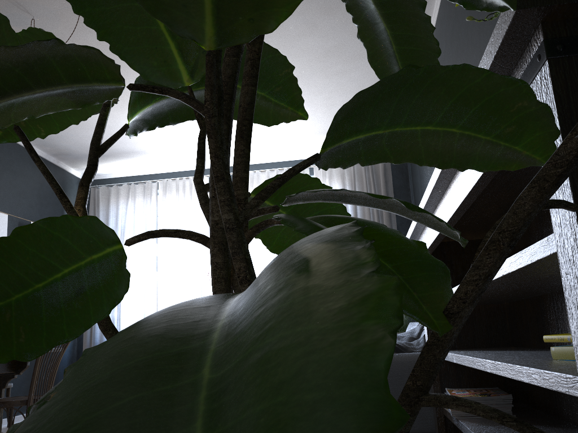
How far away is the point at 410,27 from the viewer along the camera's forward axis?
551 millimetres

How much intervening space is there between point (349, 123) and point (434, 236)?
62.4 inches

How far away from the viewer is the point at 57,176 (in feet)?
20.3

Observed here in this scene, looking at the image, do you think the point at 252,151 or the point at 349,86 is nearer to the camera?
the point at 349,86

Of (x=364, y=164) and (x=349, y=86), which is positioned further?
(x=349, y=86)

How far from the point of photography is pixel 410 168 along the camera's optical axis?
238 inches

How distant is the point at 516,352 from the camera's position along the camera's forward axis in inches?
67.2

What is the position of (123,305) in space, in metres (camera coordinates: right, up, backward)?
(-2.04, -1.01, -6.18)

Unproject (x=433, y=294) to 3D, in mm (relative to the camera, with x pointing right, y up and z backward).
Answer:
(89, -43, -309)

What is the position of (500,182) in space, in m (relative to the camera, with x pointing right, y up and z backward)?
(0.65, 0.13, -1.53)

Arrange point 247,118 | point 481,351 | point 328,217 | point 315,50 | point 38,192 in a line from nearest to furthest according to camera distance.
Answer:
point 328,217, point 247,118, point 481,351, point 315,50, point 38,192

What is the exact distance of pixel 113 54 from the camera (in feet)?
13.2

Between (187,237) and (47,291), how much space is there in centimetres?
11

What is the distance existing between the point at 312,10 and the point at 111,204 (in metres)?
4.02

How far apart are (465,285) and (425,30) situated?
353 mm

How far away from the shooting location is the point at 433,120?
1.34 feet

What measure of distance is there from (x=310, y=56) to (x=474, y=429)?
10.8 ft

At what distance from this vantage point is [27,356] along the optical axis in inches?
13.9

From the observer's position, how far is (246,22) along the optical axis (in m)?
0.29

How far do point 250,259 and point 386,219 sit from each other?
5644 mm

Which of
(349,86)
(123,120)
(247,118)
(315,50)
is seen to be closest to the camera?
(247,118)

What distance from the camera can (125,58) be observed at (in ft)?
1.66

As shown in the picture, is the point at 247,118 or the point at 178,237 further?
the point at 247,118
